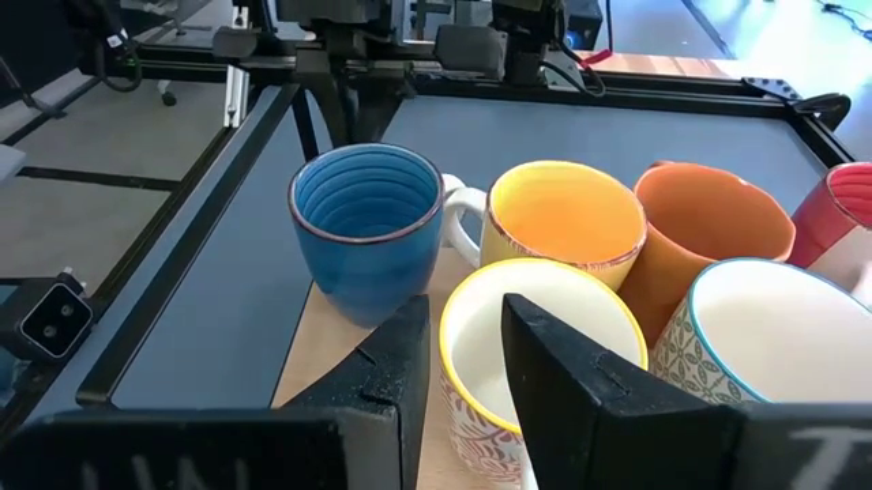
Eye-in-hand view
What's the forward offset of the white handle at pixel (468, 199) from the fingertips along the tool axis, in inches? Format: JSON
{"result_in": 6.8}
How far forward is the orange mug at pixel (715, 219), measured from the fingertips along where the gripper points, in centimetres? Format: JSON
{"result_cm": 17.3}
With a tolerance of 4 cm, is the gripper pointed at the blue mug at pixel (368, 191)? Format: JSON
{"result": false}
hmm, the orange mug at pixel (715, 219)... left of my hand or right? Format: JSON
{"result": "right"}
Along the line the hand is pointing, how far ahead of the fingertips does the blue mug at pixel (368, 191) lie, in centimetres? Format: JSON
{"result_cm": 18.4}
